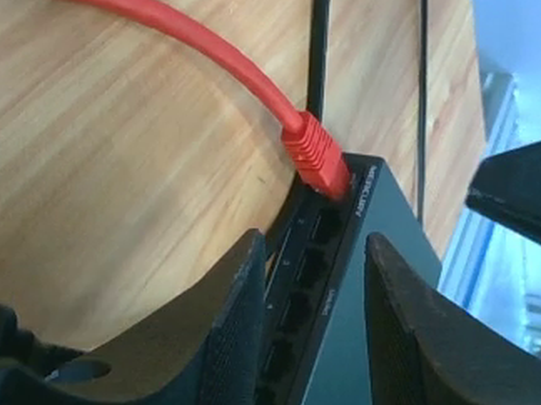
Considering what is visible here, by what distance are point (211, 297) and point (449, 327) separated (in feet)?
0.119

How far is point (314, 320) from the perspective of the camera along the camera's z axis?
193 millimetres

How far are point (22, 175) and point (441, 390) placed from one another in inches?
3.53

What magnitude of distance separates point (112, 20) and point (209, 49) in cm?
2.5

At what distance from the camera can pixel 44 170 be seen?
0.129 meters

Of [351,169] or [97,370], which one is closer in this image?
[97,370]

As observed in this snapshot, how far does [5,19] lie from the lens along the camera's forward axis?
116mm

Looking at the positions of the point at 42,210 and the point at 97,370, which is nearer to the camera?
the point at 97,370

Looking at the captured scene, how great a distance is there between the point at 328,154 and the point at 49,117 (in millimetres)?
89

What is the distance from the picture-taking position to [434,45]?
1.015 feet

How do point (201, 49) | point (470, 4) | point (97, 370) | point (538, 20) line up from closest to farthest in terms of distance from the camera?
1. point (97, 370)
2. point (201, 49)
3. point (470, 4)
4. point (538, 20)

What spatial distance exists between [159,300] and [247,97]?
0.060 m

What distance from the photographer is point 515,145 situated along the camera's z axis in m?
0.500

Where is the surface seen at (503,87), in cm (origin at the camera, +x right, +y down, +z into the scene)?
(16.9, -8.3, 45.6)

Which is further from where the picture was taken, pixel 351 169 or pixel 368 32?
pixel 368 32

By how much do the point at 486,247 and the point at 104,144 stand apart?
1.183 feet

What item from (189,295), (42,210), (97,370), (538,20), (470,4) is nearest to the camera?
(97,370)

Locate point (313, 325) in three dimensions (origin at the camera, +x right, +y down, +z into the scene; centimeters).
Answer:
(1.3, 3.6, 19.3)

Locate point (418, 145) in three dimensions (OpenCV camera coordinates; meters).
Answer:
(0.071, -0.027, 0.309)

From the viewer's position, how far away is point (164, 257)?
16.3 centimetres

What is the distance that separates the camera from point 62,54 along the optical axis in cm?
12.7

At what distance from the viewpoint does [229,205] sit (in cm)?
18.4

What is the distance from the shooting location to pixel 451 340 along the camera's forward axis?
85mm
